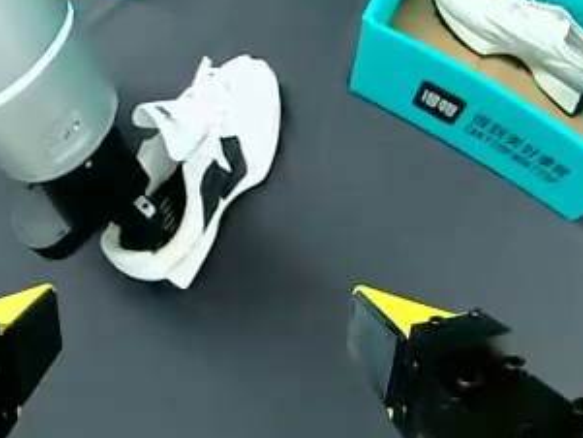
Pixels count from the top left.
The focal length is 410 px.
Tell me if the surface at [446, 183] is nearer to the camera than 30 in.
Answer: Yes
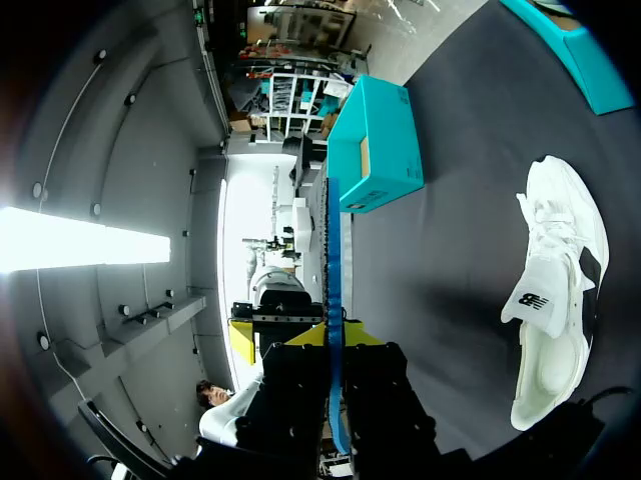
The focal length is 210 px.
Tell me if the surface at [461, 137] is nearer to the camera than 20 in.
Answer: Yes
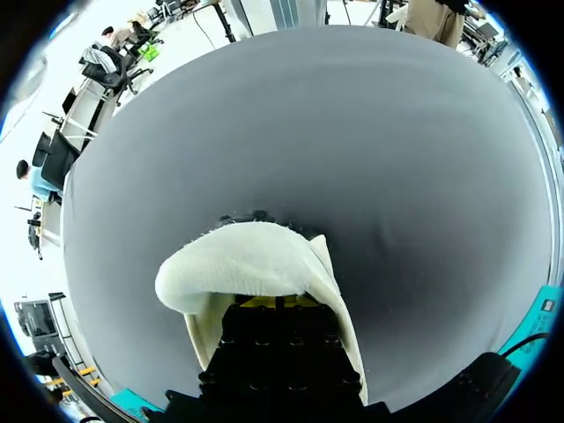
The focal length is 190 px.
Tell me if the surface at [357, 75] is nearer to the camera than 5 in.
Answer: No
